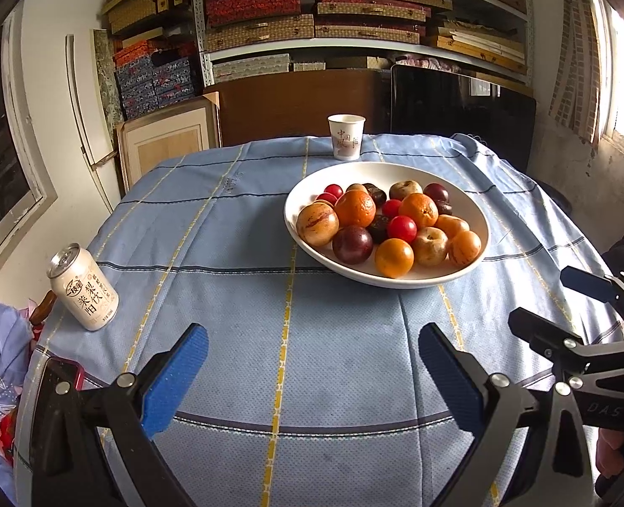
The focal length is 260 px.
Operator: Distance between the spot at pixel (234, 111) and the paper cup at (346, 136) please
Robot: approximately 95.6 centimetres
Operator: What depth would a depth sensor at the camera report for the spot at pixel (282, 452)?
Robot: approximately 14.3 centimetres
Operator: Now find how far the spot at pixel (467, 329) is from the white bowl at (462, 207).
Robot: approximately 18.4 centimetres
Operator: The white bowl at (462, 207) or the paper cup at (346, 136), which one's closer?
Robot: the white bowl
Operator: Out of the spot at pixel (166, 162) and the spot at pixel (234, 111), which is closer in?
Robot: the spot at pixel (166, 162)
